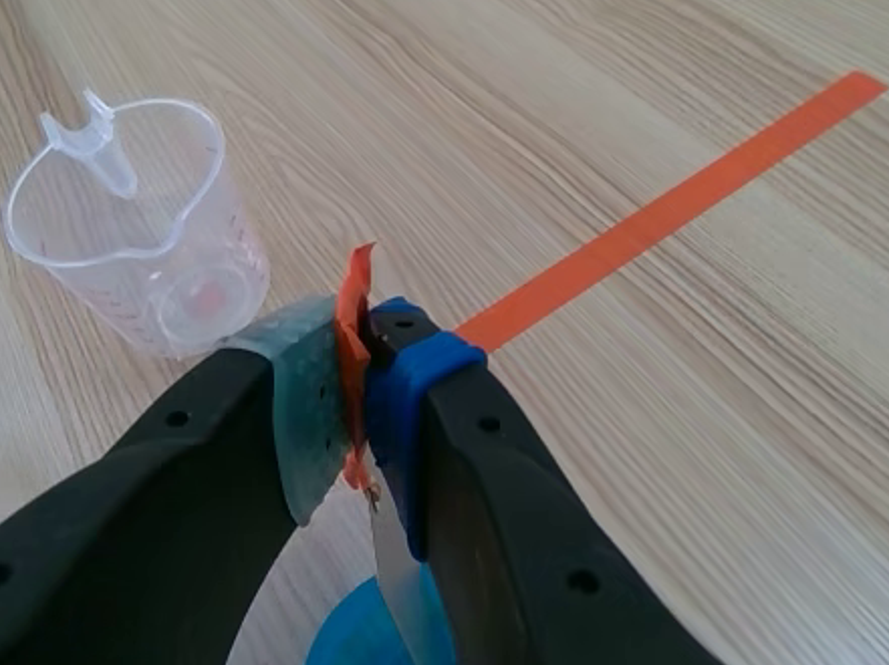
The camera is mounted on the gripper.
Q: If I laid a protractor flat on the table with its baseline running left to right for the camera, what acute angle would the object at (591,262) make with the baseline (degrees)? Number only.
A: 32
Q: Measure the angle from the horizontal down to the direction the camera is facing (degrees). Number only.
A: 56
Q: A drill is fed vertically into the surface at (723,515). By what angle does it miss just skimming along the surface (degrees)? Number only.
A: 90
